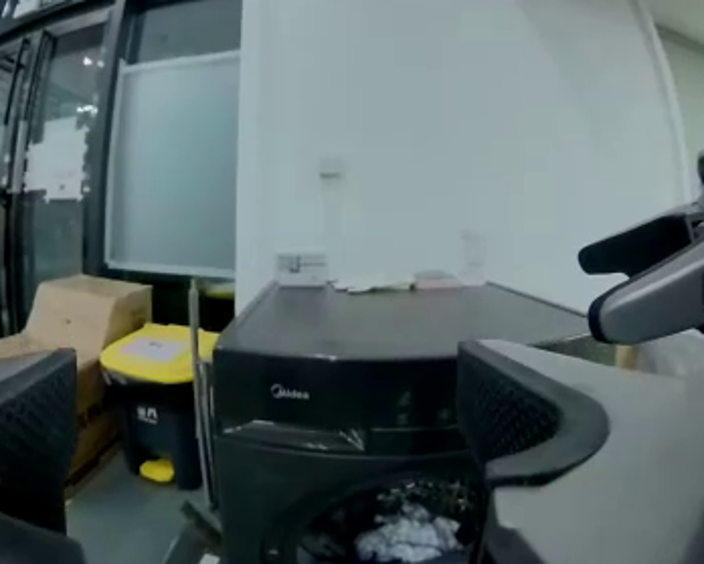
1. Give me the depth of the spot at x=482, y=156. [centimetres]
118.0 centimetres
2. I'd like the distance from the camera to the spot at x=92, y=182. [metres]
1.226 metres
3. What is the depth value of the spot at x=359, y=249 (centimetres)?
120.0 centimetres
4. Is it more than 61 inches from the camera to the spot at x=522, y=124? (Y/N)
N
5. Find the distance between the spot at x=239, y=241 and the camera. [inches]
43.5 inches
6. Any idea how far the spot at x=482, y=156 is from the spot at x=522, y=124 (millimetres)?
258 millimetres
